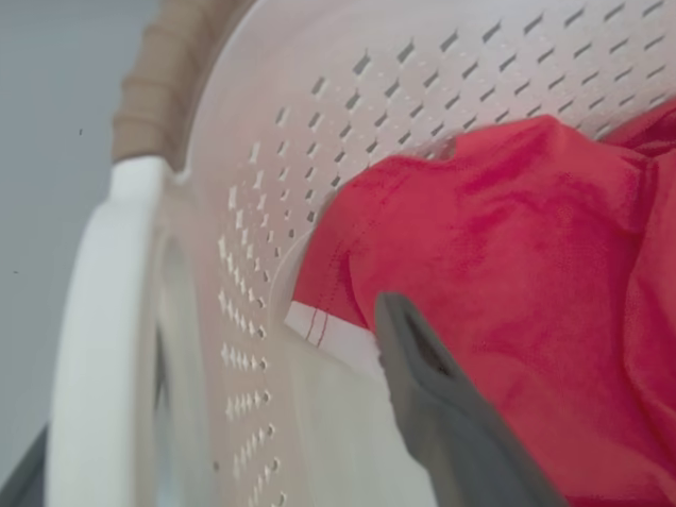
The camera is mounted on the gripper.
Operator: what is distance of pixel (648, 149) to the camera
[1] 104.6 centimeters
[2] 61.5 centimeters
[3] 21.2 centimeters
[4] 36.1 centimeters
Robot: [3] 21.2 centimeters
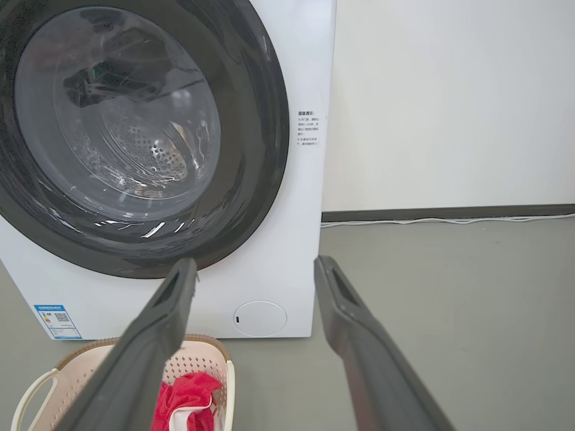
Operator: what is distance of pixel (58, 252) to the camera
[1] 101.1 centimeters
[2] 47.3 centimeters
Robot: [2] 47.3 centimeters
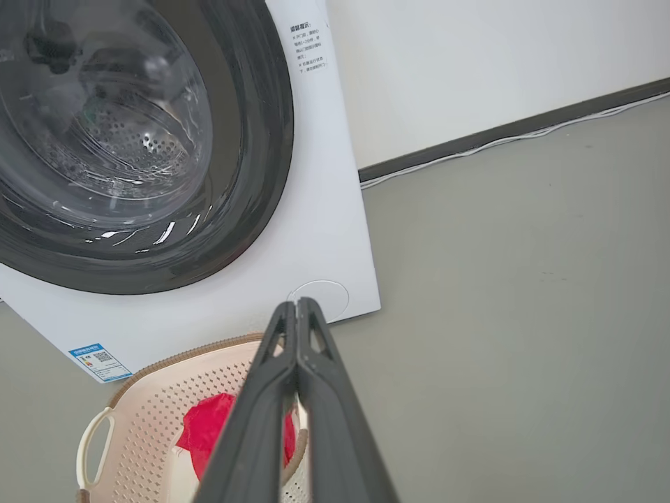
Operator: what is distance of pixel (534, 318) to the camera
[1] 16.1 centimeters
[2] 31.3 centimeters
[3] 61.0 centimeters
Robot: [3] 61.0 centimeters
